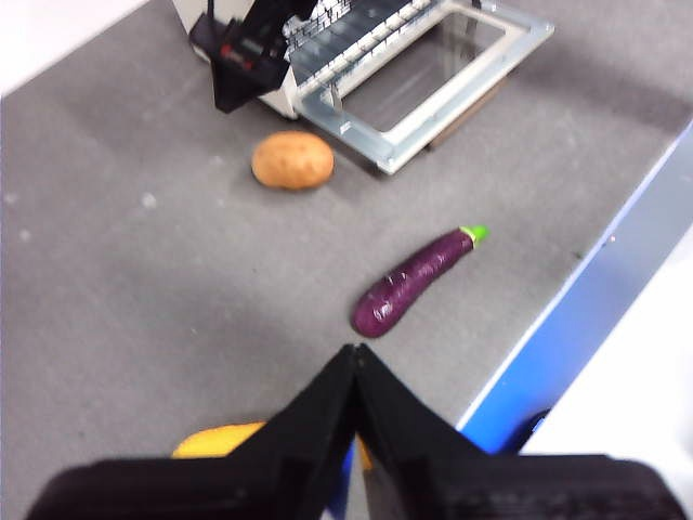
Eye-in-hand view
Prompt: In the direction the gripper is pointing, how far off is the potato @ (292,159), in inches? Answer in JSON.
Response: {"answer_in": 17.0}

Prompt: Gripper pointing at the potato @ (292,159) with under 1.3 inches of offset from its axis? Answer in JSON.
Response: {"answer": false}

